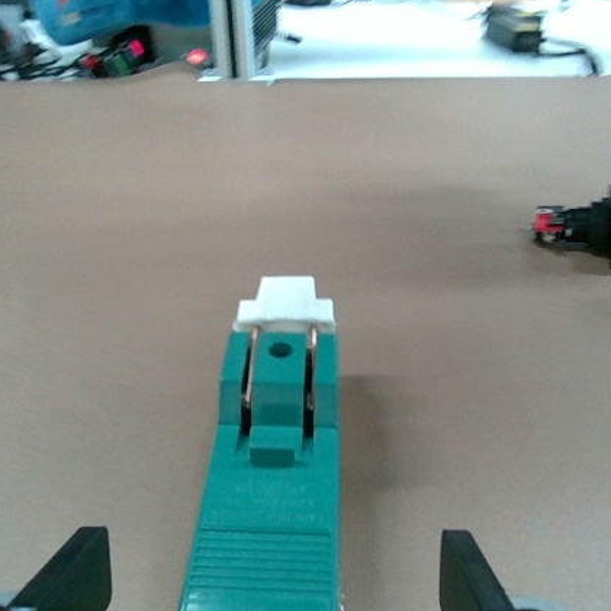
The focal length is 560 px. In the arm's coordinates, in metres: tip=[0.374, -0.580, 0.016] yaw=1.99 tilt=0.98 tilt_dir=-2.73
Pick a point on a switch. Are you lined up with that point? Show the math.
Switch: pixel (270, 502)
Where the gripper would land if lowered vertically: (275, 561)
Error right in the image ≈ -0.001 m
Error up in the image ≈ 0.015 m
Image right, in the arm's axes = (cos(yaw), sin(yaw)) = (cos(1.99), sin(1.99)) = (-0.407, 0.913)
Image up, in the arm's axes = (-sin(yaw), cos(yaw)) = (-0.913, -0.407)
Move = error right * image right + error up * image up = -0.001 * (-0.407, 0.913) + 0.015 * (-0.913, -0.407) = (-0.013, -0.007) m
New position = tip + move = (0.374, -0.580) + (-0.013, -0.007) = (0.361, -0.587) m
Distance to move = sqrt((-0.013)^2 + (-0.007)^2) = 0.015 m
Lined up (within 0.02 m)? 0.015 < 0.02, so yes
